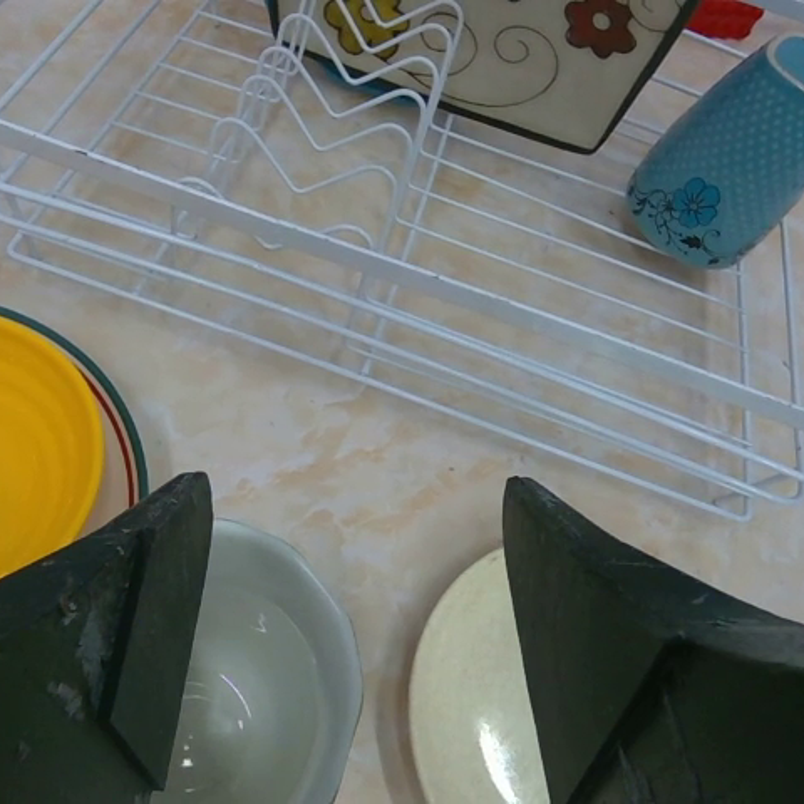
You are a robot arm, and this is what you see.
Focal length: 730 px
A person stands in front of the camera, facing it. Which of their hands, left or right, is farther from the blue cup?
right

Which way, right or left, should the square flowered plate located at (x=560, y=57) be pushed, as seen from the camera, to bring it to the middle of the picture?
left

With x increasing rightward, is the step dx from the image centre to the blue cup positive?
yes

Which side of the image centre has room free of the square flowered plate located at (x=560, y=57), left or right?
left

